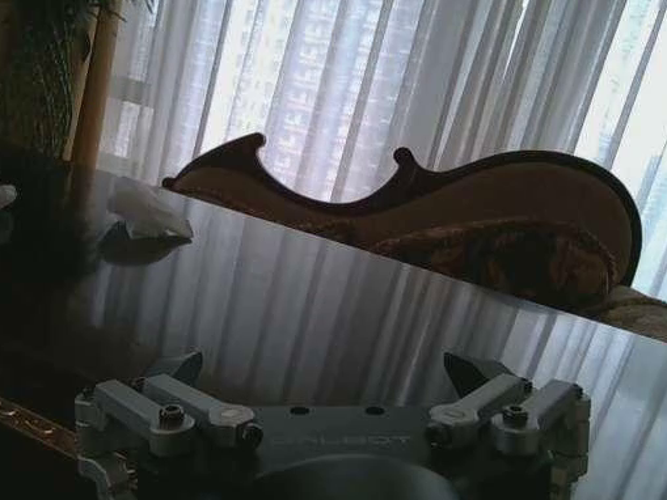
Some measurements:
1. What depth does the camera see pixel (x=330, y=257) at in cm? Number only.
53
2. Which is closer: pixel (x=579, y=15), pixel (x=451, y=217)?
pixel (x=451, y=217)
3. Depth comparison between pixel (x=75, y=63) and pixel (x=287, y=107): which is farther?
pixel (x=287, y=107)
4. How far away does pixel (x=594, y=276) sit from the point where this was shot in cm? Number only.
146
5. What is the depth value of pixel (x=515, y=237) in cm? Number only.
151
